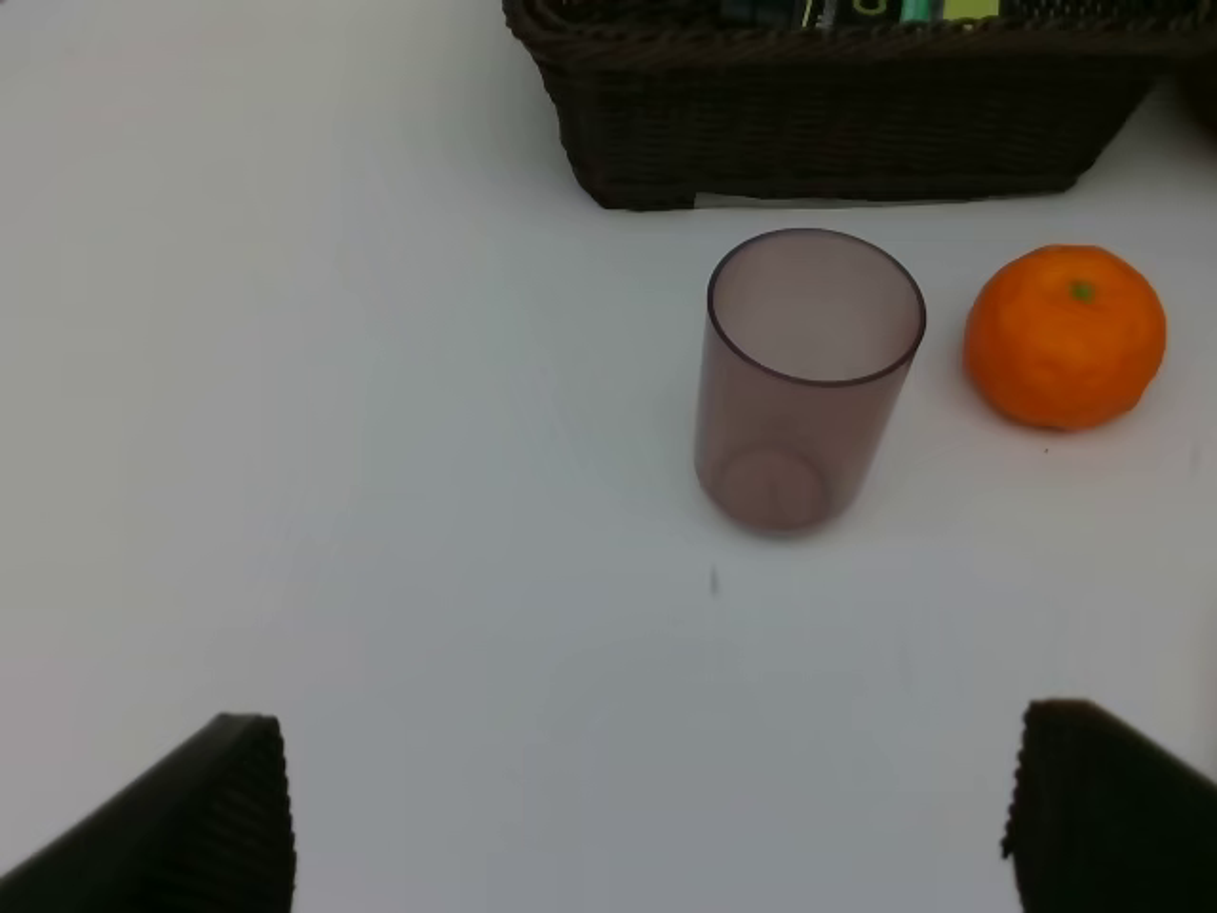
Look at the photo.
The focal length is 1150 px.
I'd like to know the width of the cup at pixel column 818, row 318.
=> 6.4 cm.
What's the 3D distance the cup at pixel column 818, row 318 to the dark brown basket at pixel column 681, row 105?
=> 13.1 cm.
